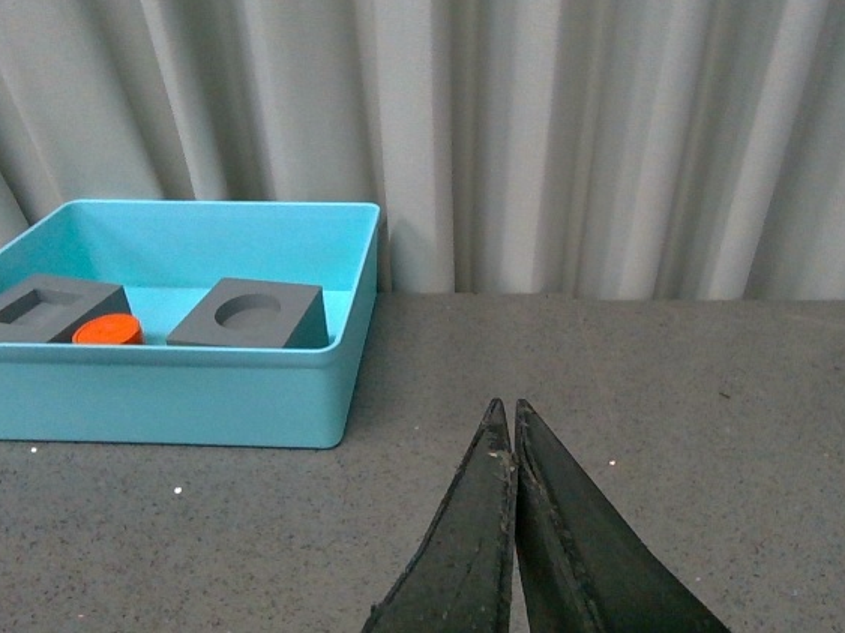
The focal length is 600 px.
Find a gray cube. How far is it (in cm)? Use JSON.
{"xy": [243, 314], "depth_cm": 48.4}
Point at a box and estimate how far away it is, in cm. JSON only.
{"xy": [153, 392], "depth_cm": 41.8}
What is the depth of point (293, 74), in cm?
54.5
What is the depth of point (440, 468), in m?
0.434
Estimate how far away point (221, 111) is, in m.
0.586
